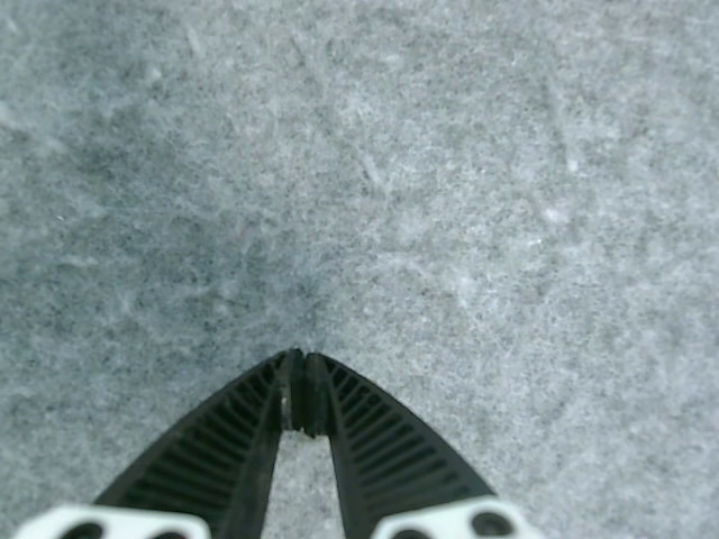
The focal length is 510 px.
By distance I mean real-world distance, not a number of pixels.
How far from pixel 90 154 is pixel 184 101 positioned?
0.094 feet

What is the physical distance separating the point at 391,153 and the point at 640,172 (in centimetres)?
6.8

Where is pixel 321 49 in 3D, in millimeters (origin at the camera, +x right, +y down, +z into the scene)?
(-8, -58, 140)

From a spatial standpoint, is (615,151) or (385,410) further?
(615,151)

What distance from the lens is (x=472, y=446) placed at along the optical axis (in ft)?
0.442

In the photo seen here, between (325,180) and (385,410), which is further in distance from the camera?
(325,180)

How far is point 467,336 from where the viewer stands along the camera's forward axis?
5.35 inches

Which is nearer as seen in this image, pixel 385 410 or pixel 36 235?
pixel 385 410

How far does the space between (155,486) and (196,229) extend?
0.235 ft

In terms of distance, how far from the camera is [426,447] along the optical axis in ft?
0.298

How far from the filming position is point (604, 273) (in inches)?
5.42

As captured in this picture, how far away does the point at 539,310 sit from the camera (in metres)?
0.137

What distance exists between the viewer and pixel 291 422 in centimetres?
11.1

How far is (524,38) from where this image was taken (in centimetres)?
14.1

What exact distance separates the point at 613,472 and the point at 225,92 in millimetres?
145

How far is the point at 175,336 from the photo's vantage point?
5.30 inches

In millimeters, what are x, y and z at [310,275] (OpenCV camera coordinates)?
(-11, 3, 136)

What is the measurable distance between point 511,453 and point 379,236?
0.067 metres

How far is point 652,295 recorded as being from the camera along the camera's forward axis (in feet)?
0.451

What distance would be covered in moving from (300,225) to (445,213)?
0.039 meters

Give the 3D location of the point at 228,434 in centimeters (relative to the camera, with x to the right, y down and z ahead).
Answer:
(-2.3, 3.2, 9.6)
